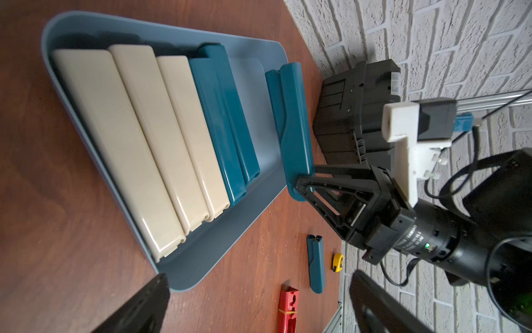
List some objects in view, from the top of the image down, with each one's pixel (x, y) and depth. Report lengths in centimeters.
1. gray plastic tray: [250, 58], 27.7 cm
2. beige plastic case: [137, 65], 12.7 cm
3. beige plastic case: [176, 72], 15.1 cm
4. beige plastic case: [92, 79], 10.9 cm
5. black plastic crate: [347, 125], 43.2 cm
6. yellow tape measure: [338, 260], 64.1 cm
7. red plastic object: [288, 308], 35.3 cm

